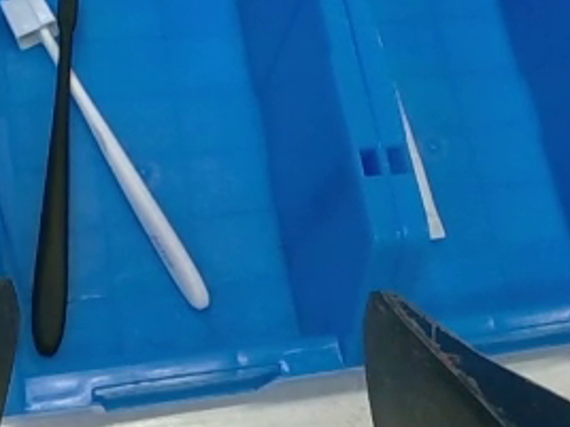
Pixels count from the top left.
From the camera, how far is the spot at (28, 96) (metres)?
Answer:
0.400 m
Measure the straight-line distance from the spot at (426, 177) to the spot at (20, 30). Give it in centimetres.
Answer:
21.4 cm
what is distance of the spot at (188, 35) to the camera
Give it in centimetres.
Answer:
43.2 cm
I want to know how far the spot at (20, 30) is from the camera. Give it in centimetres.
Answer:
39.9 cm
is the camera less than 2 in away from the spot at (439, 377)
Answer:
no
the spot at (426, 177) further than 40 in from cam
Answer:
no
